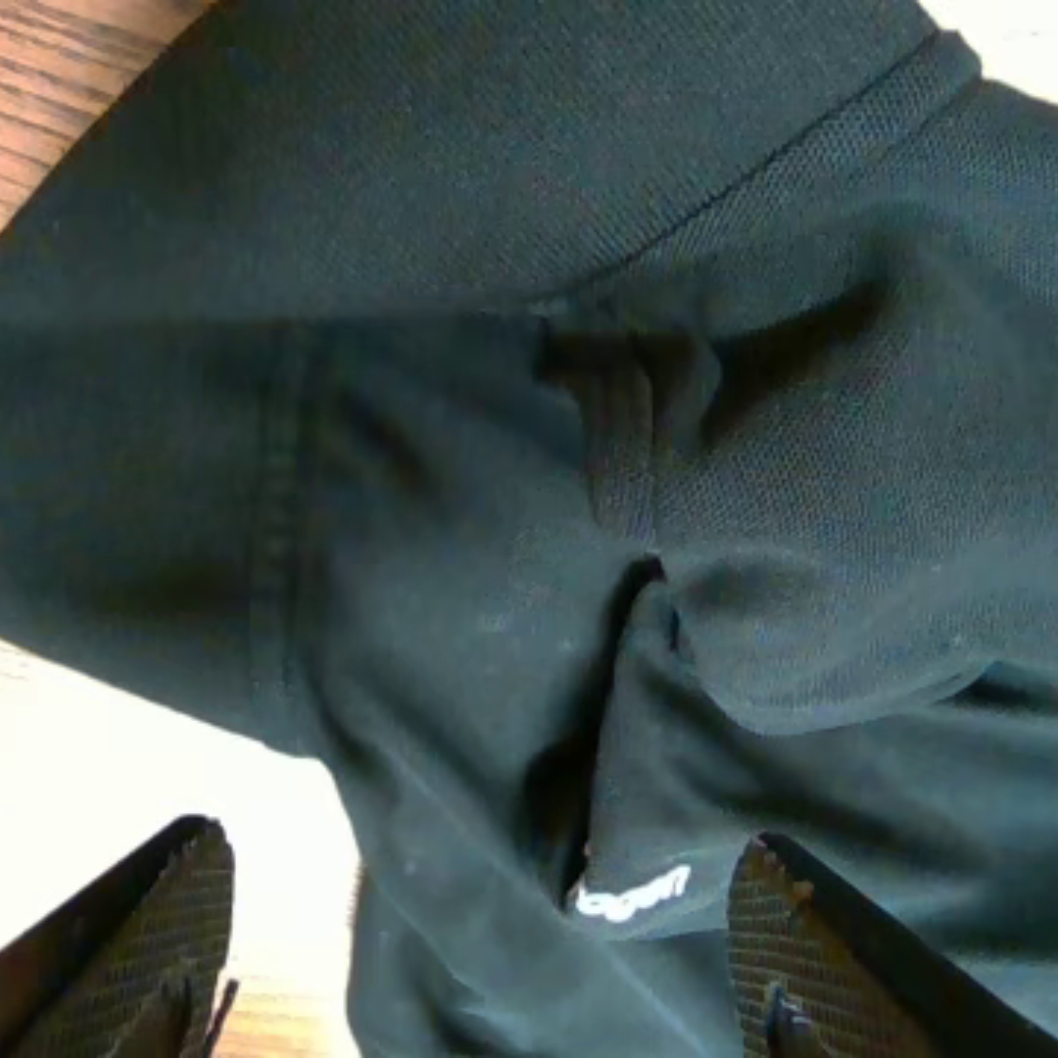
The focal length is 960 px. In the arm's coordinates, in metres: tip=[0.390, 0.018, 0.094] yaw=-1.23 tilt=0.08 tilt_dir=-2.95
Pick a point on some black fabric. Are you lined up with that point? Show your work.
Black fabric: at (495, 310)
Where the gripper would land: (492, 449)
Offset right in the image: about 0.000 m
Offset up in the image: about 0.027 m
Image right, in the arm's axes = (cos(yaw), sin(yaw)) = (cos(-1.23), sin(-1.23)) = (0.334, -0.942)
Image up, in the arm's axes = (-sin(yaw), cos(yaw)) = (0.942, 0.334)
Move = offset right * image right + offset up * image up = 0.000 * (0.334, -0.942) + 0.027 * (0.942, 0.334) = (0.025, 0.009) m
Goal = tip + move = (0.390, 0.018) + (0.025, 0.009) = (0.415, 0.027) m
Length of the move = sqrt(0.025^2 + 0.009^2) = 0.027 m
Lined up (within 0.02 m)? 0.027 >= 0.02, so no
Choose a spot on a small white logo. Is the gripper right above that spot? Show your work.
Small white logo: at (612, 906)
Where the gripper would land: (492, 449)
Offset right in the image: about 0.030 m
Offset up in the image: about -0.105 m
Image right, in the arm's axes = (cos(yaw), sin(yaw)) = (cos(-1.23), sin(-1.23)) = (0.334, -0.942)
Image up, in the arm's axes = (-sin(yaw), cos(yaw)) = (0.942, 0.334)
Move = offset right * image right + offset up * image up = 0.030 * (0.334, -0.942) + (-0.105) * (0.942, 0.334) = (-0.089, -0.063) m
Goal = tip + move = (0.390, 0.018) + (-0.089, -0.063) = (0.301, -0.045) m
Length of the move = sqrt((-0.089)^2 + (-0.063)^2) = 0.109 m
Lined up (within 0.02 m)? 0.109 >= 0.02, so no
